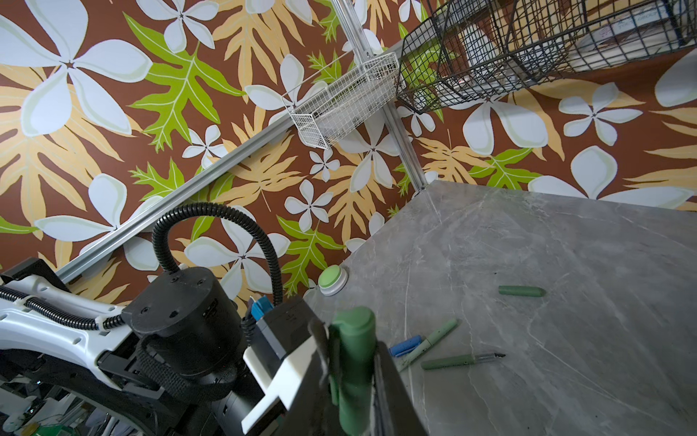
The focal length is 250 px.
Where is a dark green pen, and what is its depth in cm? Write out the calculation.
Location: (468, 359)
Edges: (421, 365), (505, 355)
Span in pixels = sqrt((505 - 421)^2 + (365 - 355)^2) = 85 px
Real span ≈ 12.3 cm
Distance = focal length * real span / span in pixels = 250 * 12.3 / 85 = 36.2 cm
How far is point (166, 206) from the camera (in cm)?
57.0
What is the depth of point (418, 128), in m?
0.750
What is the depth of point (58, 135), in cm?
49.2
